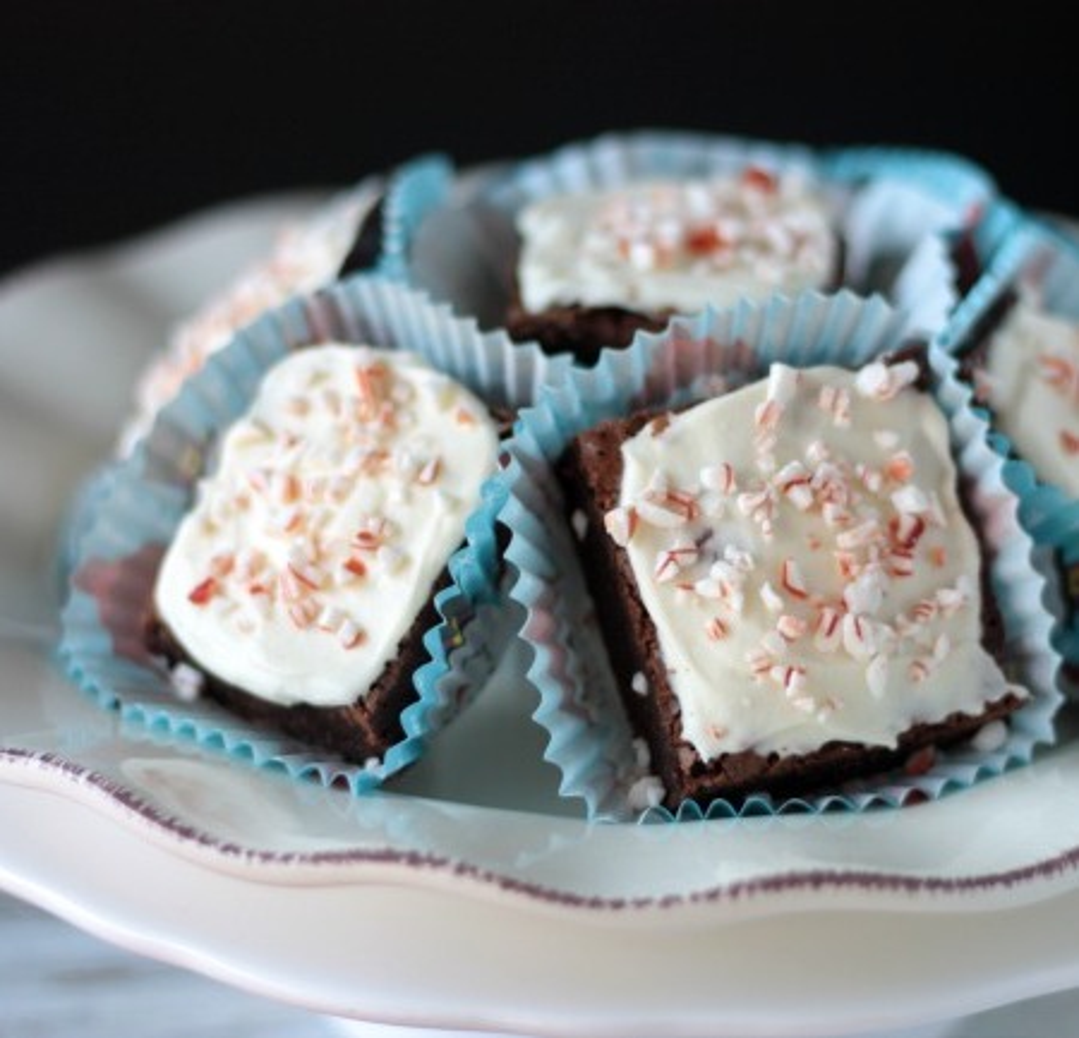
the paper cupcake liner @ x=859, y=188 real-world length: 7cm
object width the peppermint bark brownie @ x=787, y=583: 4cm
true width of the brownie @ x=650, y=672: 4cm
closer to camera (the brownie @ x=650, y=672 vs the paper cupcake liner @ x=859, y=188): The brownie
